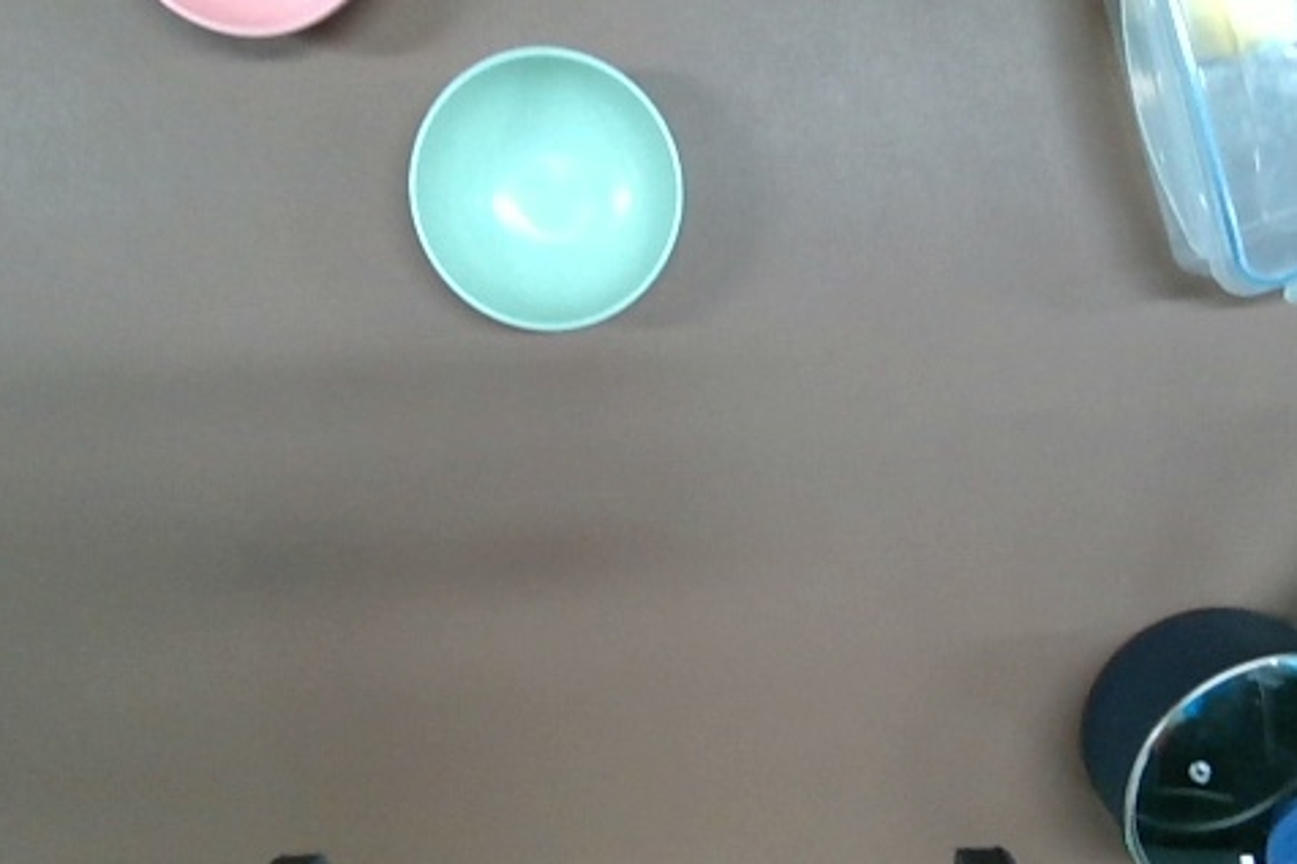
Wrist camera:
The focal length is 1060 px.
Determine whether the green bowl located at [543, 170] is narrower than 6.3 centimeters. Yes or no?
No

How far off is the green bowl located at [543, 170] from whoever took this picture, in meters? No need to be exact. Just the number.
0.56

